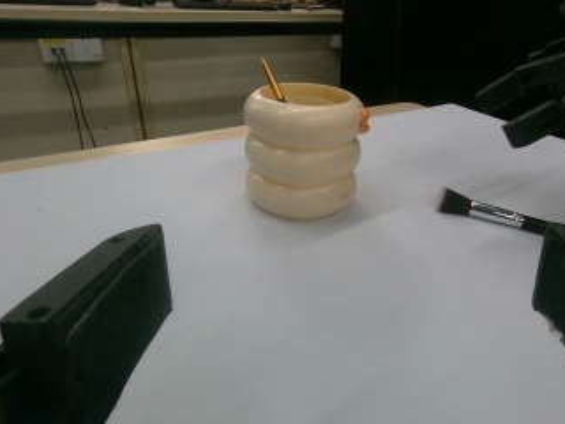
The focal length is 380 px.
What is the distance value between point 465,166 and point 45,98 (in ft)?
4.378

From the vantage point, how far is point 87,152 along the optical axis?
50.6 cm

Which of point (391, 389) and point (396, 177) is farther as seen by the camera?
point (396, 177)

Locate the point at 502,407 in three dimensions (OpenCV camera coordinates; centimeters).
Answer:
(11.2, 9.9, 18.5)

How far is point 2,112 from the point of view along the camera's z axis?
1.248 meters

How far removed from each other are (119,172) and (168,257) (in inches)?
6.42

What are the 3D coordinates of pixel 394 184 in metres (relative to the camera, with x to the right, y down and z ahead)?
(0.120, -0.029, 0.400)

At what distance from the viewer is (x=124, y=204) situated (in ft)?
1.166

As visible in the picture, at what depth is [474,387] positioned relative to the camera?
19.5 centimetres

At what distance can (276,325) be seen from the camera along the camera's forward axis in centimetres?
23.3

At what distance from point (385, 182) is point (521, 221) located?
135 mm

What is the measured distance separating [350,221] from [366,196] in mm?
51

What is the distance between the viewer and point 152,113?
1.527 meters

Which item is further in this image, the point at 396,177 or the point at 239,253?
the point at 396,177

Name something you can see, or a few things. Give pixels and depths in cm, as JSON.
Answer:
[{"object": "brush", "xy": [491, 212], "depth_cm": 33.6}]

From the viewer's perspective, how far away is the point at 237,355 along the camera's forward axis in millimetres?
214

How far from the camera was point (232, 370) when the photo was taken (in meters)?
0.206

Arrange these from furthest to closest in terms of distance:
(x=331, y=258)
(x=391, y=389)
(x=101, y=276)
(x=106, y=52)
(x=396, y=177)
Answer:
(x=106, y=52)
(x=396, y=177)
(x=331, y=258)
(x=391, y=389)
(x=101, y=276)
